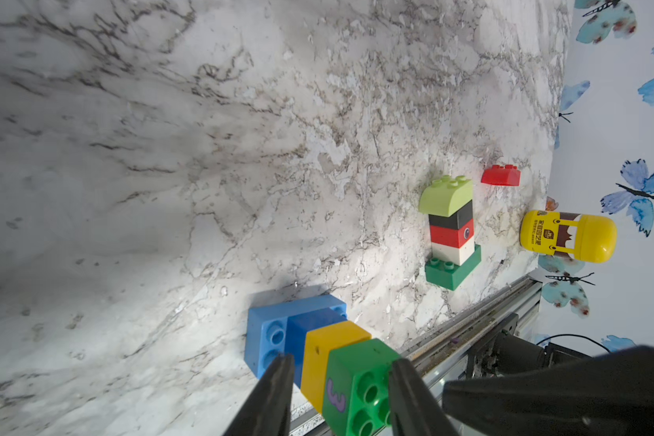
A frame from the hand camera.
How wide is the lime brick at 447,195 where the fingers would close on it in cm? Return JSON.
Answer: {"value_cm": 5.0}
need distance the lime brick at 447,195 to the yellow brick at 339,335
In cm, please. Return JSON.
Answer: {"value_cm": 16.7}
